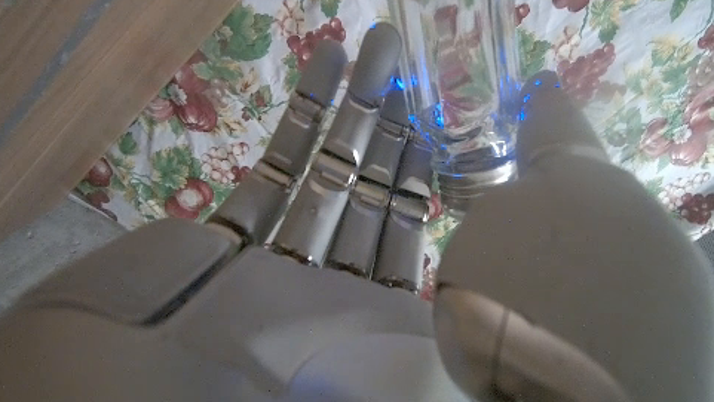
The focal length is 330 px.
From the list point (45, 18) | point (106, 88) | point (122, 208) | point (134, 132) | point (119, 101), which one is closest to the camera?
point (45, 18)

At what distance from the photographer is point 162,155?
0.598 m

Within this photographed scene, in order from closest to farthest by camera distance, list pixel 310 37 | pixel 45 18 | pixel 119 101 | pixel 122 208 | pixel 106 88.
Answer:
pixel 45 18, pixel 106 88, pixel 119 101, pixel 310 37, pixel 122 208

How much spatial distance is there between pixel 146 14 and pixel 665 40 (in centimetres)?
67.7

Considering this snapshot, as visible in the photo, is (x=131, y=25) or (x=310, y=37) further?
(x=310, y=37)

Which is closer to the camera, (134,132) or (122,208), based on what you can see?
(134,132)

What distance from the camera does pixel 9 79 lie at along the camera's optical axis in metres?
0.256

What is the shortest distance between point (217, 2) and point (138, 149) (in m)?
0.300

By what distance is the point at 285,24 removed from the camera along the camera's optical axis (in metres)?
0.494

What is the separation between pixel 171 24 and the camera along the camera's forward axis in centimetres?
37.4

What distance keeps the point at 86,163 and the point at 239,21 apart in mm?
315

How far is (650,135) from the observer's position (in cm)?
51.3

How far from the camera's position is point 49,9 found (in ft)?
0.749

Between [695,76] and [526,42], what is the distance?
28.1 centimetres

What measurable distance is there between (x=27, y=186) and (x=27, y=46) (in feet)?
0.918

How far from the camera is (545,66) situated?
1.591 ft

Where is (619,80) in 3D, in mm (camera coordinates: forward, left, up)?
(482, -419, 177)

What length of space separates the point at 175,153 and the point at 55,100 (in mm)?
272

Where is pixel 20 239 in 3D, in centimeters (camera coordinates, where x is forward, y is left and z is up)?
(56.6, 50.7, -5.3)

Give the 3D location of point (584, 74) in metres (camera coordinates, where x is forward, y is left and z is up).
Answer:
(0.484, -0.360, 0.184)

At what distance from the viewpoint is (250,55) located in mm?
516

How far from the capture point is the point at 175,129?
1.892 feet

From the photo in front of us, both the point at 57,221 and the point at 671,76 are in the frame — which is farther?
the point at 57,221
